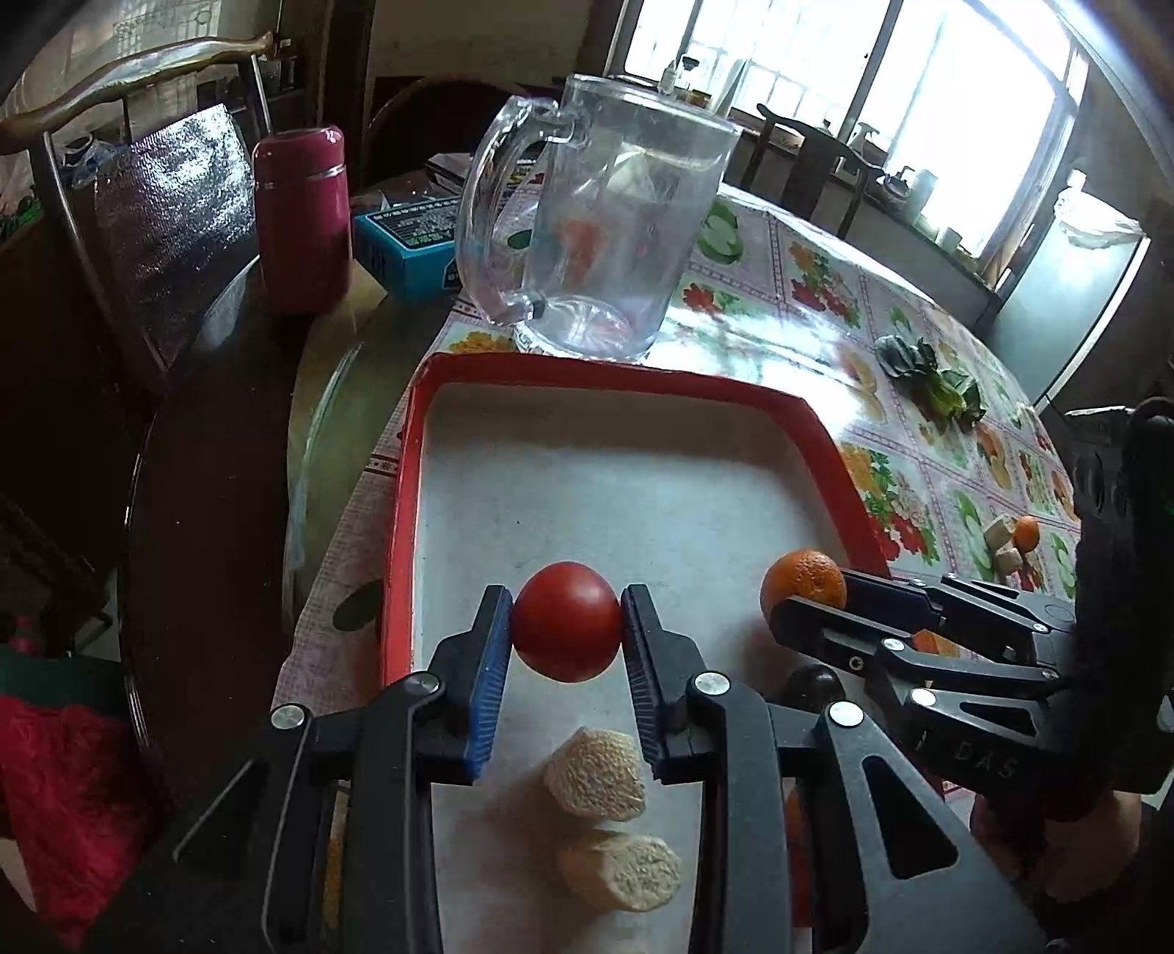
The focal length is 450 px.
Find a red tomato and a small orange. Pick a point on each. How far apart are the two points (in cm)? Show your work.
Red tomato: pixel (564, 624), depth: about 11.1 cm
Small orange: pixel (808, 574), depth: about 15.5 cm
Offset across the image: about 9.5 cm
Depth offset = 15.5 - 11.1 = 4.4 cm
Distance = sqrt(offset across the image^2 + depth offset^2) = sqrt(9.5^2 + 4.4^2) = 10.5 cm
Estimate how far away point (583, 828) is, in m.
0.115
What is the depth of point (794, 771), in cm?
6.4
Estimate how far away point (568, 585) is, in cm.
11.6
